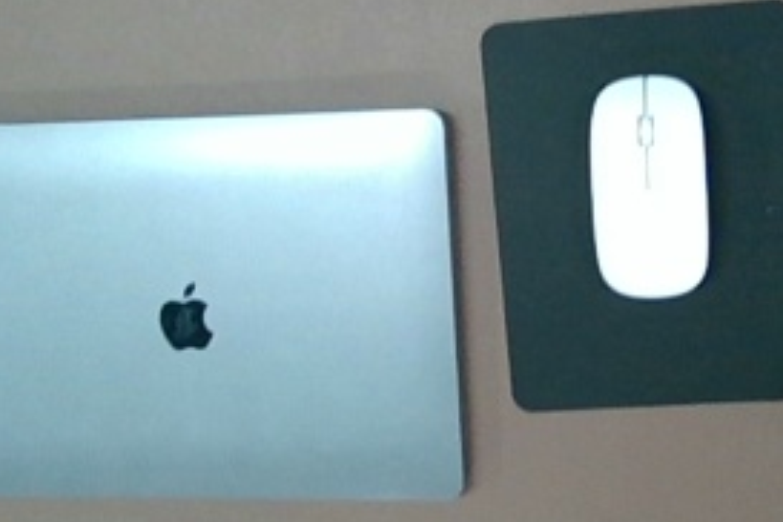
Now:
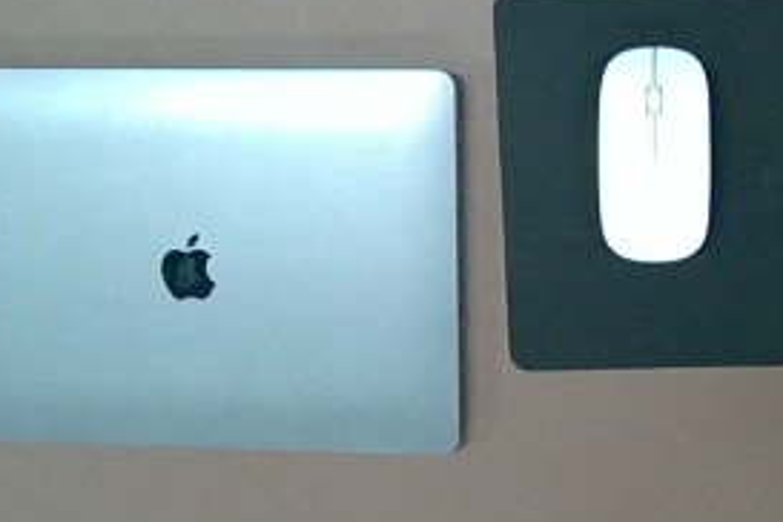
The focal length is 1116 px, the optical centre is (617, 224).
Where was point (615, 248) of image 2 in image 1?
[613, 284]
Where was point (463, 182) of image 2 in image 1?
[457, 221]
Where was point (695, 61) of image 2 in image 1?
[687, 89]
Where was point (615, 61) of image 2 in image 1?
[605, 93]
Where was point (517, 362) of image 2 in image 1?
[520, 403]
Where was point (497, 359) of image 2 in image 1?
[499, 401]
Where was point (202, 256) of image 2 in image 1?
[199, 306]
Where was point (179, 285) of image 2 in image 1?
[177, 336]
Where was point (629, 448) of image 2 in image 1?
[638, 489]
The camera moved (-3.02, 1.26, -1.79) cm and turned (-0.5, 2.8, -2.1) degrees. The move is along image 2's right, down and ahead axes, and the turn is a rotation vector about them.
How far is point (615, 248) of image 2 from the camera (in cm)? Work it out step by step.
Same point in image 1: (613, 284)
Lens distortion: small
Without the rotation = (613, 284) rotated by (0.5, -2.8, 2.1) degrees = (556, 273)
Disparity in x = 556 - 615 = -59 px
Pixels from centre = 556 - 617 = -61 px
Depth = (focal length * move right - pixels from centre * move ahead) / disparity = (1116 * (-3.02) - (-61) * (-1.79)) / (-59) = (-3370.32 - 109.19) / (-59) = -3479.51 / (-59) = 59.0 cm
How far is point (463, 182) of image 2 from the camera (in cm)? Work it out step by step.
Same point in image 1: (457, 221)
Lens distortion: small
Without the rotation = (457, 221) rotated by (0.5, -2.8, 2.1) degrees = (401, 204)
Disparity in x = 401 - 463 = -62 px
Pixels from centre = 401 - 617 = -216 px
Depth = (focal length * move right - pixels from centre * move ahead) / disparity = (1116 * (-3.02) - (-216) * (-1.79)) / (-62) = (-3370.32 - 386.64) / (-62) = -3756.96 / (-62) = 60.6 cm
